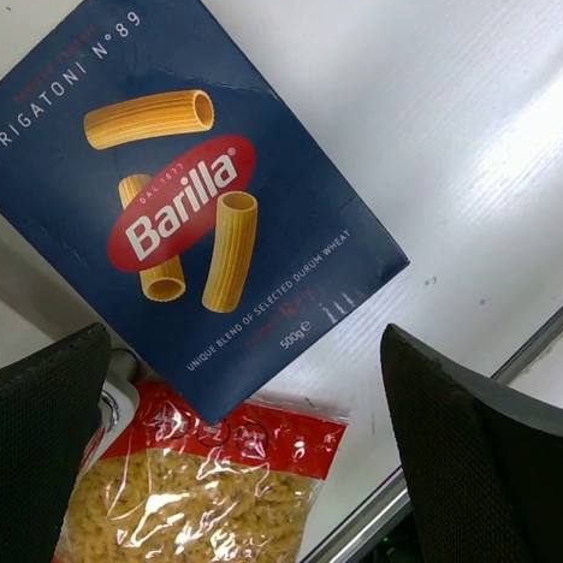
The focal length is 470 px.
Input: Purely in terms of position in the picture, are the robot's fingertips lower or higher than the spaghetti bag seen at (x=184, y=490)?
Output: Higher
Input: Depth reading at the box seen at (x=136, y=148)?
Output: 222 millimetres
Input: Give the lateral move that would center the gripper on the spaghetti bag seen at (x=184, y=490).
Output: Left by 43 millimetres
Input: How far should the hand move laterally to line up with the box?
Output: Left by 53 millimetres
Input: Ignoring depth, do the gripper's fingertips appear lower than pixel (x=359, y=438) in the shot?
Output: No
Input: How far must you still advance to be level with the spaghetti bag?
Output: 5 millimetres
